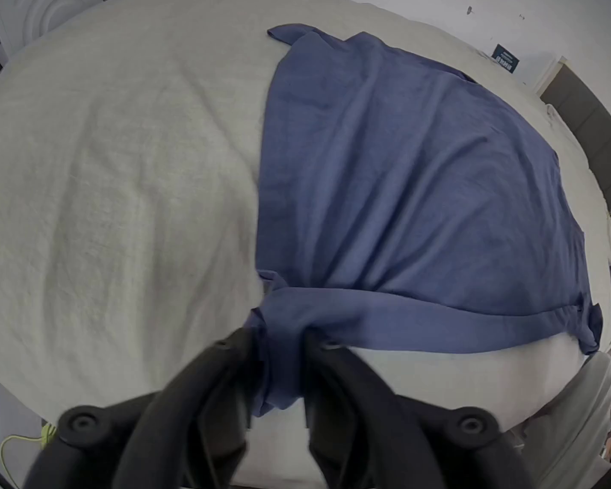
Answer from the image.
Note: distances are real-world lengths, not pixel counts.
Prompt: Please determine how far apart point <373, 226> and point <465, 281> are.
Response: 10.3 centimeters.

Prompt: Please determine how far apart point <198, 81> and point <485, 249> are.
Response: 33.3 centimeters.

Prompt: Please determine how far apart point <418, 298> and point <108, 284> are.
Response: 21.2 centimeters.

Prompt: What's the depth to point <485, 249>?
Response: 19.7 centimeters.

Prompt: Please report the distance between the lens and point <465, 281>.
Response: 18.4 centimeters.

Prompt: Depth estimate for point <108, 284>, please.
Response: 11.5 centimeters.

